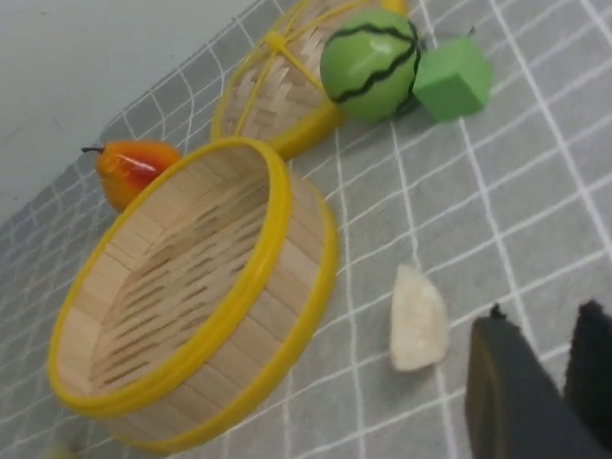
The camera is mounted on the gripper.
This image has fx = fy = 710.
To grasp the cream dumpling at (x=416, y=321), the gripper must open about 3.2 cm.
